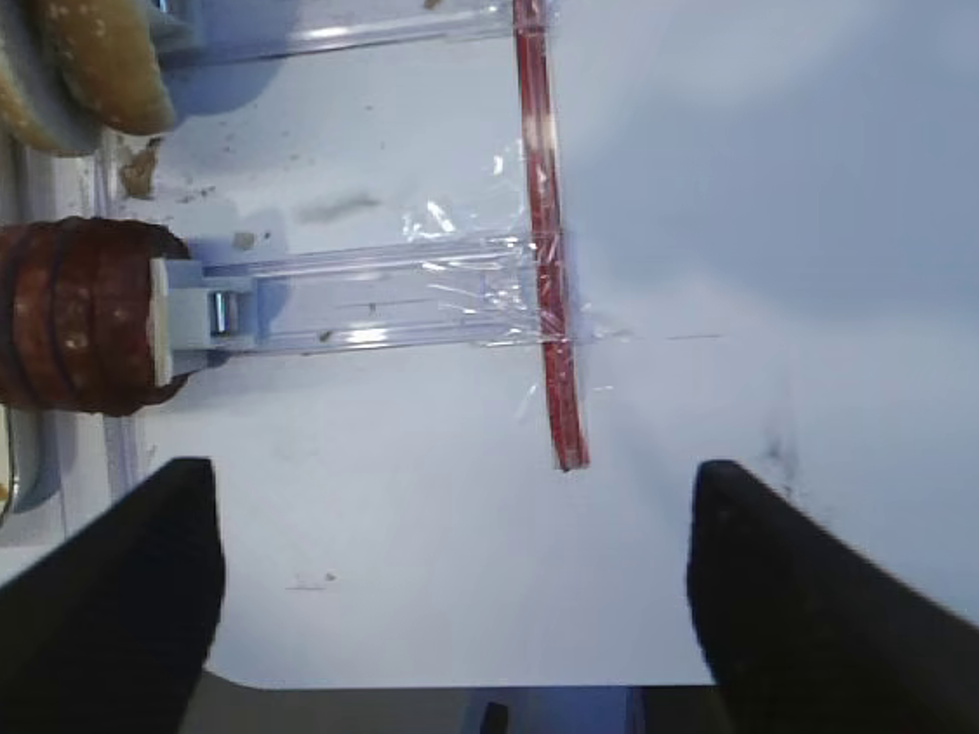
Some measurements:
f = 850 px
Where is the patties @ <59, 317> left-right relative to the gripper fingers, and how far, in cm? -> left: 11.9 centimetres
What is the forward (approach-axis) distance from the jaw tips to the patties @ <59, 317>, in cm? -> approximately 14.0 centimetres
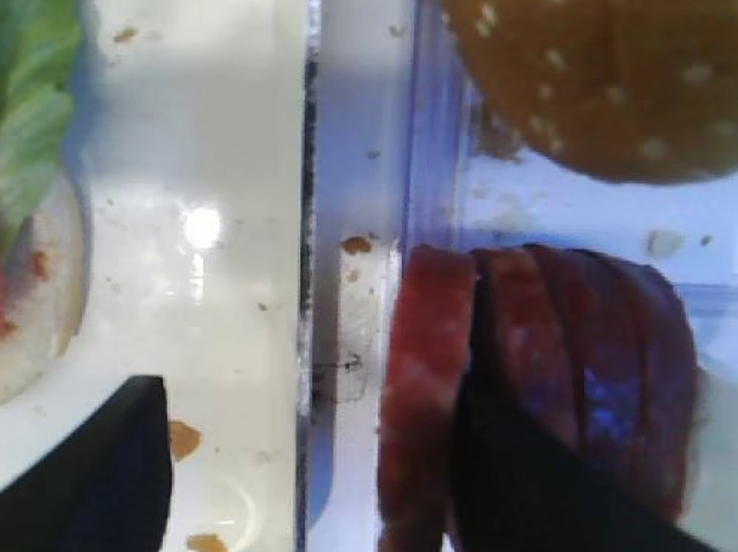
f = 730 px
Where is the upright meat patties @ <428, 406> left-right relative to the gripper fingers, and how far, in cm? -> right: 1.8 centimetres
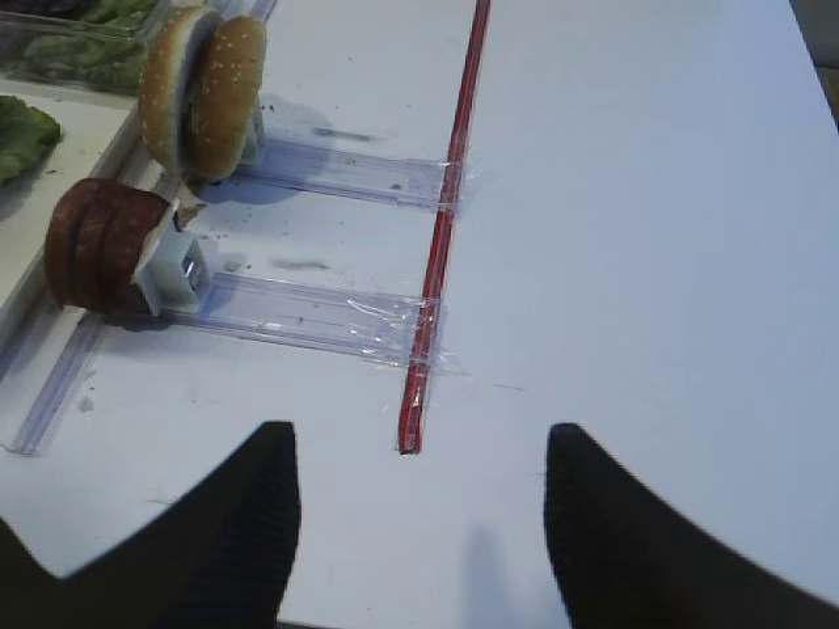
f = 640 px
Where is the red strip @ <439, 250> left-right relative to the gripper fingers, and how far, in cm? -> right: 1.2 centimetres
